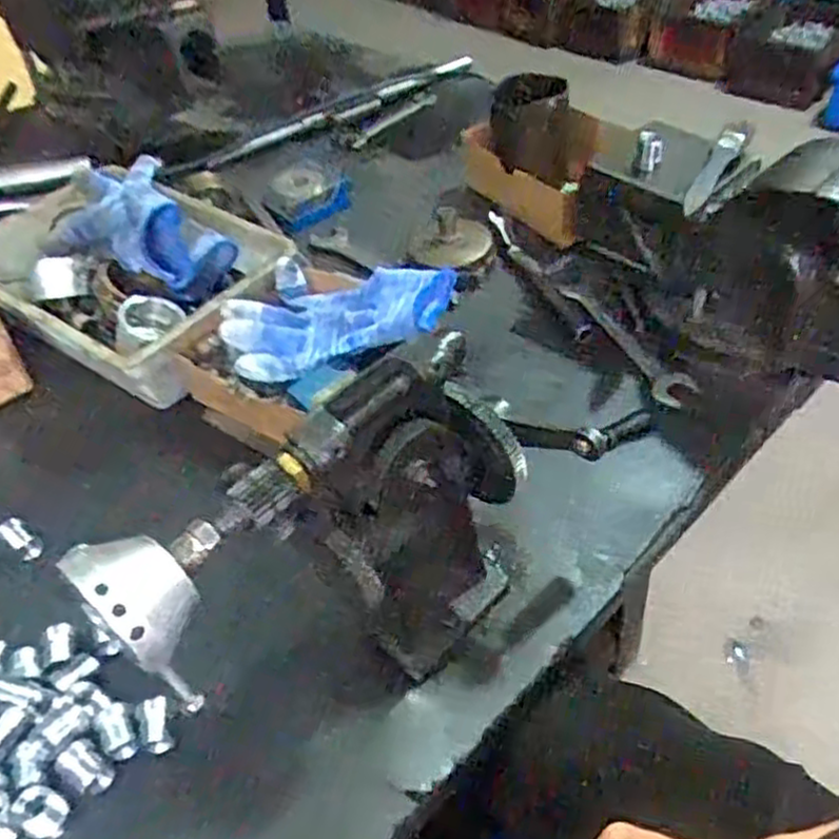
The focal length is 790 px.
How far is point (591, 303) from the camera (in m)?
0.656
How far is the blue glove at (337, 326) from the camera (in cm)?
58.7
